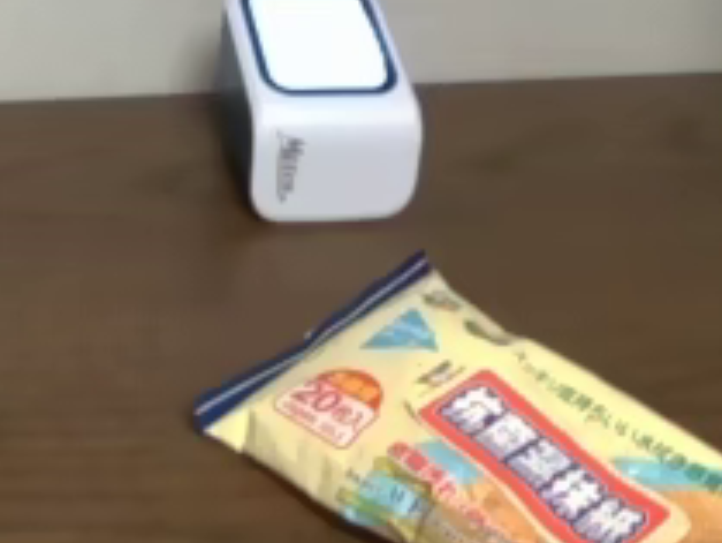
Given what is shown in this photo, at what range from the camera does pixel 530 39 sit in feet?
2.47

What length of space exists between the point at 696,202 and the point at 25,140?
14.81 inches

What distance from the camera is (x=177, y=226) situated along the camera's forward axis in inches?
21.94

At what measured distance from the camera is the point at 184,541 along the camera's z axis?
15.42 inches

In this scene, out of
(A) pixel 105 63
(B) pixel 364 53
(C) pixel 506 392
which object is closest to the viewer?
(C) pixel 506 392

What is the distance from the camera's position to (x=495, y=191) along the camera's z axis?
0.64m

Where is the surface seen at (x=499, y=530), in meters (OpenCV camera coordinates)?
(0.043, 0.084, 0.375)

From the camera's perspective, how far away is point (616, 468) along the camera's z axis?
0.41m

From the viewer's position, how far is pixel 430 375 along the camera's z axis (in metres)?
0.42

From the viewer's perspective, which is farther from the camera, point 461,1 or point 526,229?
point 461,1

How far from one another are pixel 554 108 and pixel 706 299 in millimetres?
199

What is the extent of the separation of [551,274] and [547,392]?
15.8cm

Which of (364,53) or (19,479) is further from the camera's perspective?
(364,53)

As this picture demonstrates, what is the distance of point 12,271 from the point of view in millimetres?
503

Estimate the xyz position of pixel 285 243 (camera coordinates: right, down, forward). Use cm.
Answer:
(-3.9, -1.4, 56.1)

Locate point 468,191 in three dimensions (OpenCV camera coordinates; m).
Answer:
(0.056, -0.044, 0.635)

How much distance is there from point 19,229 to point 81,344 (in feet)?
0.30

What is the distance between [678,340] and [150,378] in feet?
0.82

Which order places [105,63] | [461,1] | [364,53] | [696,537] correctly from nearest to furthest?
[696,537] < [364,53] < [105,63] < [461,1]

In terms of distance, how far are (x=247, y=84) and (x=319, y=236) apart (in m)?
0.08

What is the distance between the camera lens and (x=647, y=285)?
1.913 ft

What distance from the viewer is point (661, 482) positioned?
403mm

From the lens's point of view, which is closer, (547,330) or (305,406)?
(305,406)
